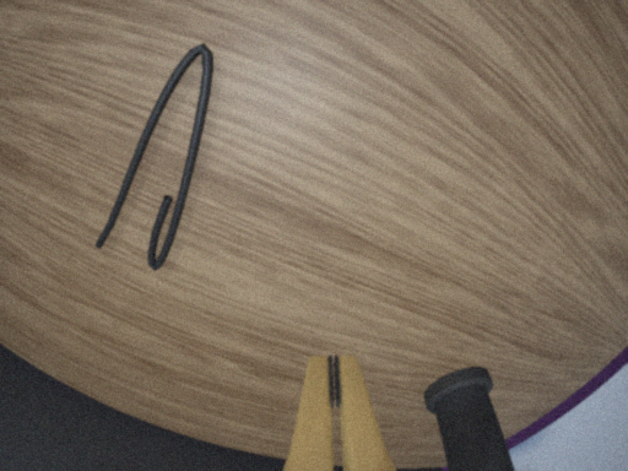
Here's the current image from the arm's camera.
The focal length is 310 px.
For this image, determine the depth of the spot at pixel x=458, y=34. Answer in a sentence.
Its depth is about 139 mm.
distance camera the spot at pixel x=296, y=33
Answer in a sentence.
The depth is 143 mm.
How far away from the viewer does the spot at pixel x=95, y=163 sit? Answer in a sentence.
The spot at pixel x=95, y=163 sits about 179 mm away.
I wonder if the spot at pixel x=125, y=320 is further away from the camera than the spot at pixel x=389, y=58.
yep
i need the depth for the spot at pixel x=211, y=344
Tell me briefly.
Close to 278 mm.
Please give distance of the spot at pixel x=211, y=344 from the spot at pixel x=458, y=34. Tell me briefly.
319 mm
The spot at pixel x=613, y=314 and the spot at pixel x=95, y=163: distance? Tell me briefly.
About 619 mm.
